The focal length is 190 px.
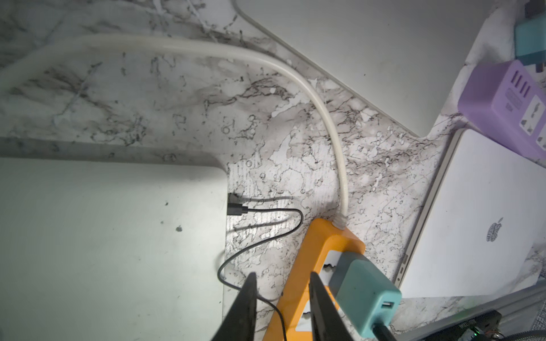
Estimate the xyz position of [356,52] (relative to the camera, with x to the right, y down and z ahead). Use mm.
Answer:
(62, -89, 150)

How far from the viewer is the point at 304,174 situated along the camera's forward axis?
0.176 meters

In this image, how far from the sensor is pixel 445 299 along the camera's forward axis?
31.4 cm

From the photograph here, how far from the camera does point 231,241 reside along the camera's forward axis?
0.171m

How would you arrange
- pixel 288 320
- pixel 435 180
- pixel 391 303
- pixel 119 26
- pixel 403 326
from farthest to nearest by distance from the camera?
pixel 403 326, pixel 435 180, pixel 288 320, pixel 391 303, pixel 119 26

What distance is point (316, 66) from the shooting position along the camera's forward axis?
14.7 centimetres

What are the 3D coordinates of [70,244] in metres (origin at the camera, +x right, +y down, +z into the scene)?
(-0.132, 0.042, 0.121)

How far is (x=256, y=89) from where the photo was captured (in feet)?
0.477

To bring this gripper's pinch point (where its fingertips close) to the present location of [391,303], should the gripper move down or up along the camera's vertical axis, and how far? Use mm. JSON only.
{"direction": "down", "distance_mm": 41}

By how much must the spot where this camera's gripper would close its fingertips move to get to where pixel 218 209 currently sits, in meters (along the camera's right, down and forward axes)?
(-0.046, -0.025, 0.051)

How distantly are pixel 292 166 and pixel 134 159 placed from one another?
11.9 cm

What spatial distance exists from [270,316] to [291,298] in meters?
0.043

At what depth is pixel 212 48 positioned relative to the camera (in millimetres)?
122

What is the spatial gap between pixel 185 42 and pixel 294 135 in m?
0.096

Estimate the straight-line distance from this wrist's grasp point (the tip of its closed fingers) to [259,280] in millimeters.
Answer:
108

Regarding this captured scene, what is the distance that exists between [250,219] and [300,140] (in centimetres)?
7.9

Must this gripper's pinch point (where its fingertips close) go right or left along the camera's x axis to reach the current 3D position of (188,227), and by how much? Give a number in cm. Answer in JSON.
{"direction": "left", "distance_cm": 6.7}

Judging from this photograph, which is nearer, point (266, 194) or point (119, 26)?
point (119, 26)

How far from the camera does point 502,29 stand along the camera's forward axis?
208 millimetres

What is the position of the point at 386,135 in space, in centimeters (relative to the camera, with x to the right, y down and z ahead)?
(11.1, -3.6, 19.5)

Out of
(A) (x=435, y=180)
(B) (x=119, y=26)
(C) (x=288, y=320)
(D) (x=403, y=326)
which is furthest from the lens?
(D) (x=403, y=326)

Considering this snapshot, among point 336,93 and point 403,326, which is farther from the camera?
point 403,326

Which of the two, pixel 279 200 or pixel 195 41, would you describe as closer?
pixel 195 41

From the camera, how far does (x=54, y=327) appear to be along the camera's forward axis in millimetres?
130

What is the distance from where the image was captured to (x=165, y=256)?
142 mm

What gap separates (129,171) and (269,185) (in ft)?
0.327

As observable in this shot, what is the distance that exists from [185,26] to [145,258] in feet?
0.495
